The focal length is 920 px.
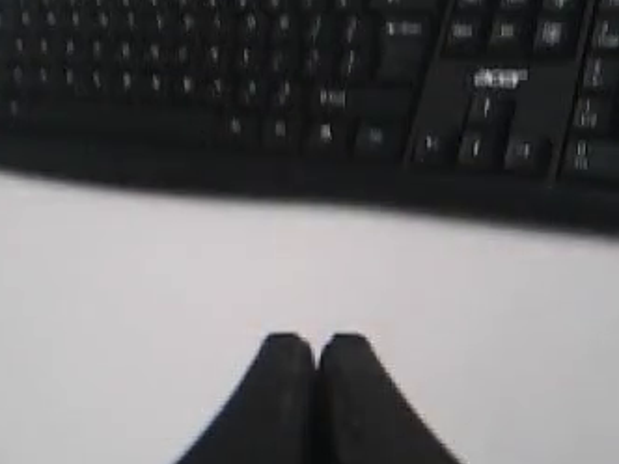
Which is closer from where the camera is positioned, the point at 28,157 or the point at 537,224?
the point at 537,224

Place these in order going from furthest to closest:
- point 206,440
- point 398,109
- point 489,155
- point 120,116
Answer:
point 120,116 > point 398,109 > point 489,155 > point 206,440

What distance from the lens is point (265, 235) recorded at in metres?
0.412

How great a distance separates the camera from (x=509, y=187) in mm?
361

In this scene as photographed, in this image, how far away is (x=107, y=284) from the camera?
1.426 ft

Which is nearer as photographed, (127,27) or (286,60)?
(286,60)

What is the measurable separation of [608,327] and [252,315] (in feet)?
0.479

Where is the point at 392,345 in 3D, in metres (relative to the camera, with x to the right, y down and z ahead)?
(0.033, 0.045, 0.367)

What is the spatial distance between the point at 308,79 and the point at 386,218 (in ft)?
0.258

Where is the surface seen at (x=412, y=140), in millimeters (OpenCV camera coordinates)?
(44, -39, 386)

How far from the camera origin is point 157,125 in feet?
1.460

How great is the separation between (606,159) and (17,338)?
0.279 m

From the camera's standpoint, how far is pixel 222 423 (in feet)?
0.301

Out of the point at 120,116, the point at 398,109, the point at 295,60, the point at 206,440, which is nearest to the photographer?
the point at 206,440

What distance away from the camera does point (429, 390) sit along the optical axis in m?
0.354

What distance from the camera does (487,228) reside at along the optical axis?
374 millimetres

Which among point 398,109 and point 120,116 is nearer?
point 398,109

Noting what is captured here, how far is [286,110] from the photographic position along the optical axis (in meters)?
0.418

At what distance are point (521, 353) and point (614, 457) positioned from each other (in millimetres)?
49

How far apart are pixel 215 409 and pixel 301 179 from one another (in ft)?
0.342

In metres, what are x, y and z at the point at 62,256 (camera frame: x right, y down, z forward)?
(-0.122, 0.012, 0.453)

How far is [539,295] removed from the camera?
35.4 centimetres

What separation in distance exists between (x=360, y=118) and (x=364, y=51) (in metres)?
0.035
